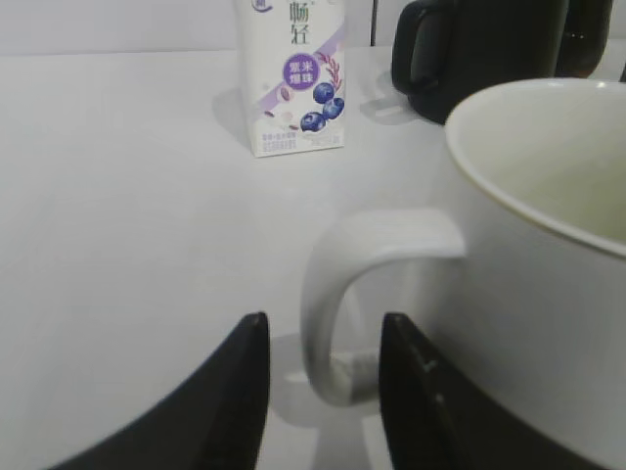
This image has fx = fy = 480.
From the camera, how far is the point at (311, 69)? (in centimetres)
24.8 cm

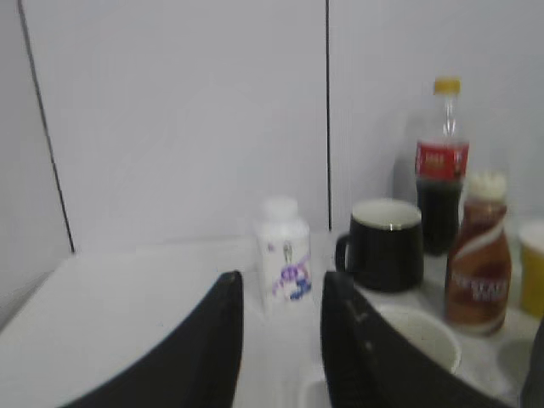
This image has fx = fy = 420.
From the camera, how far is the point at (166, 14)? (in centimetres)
53.9 cm

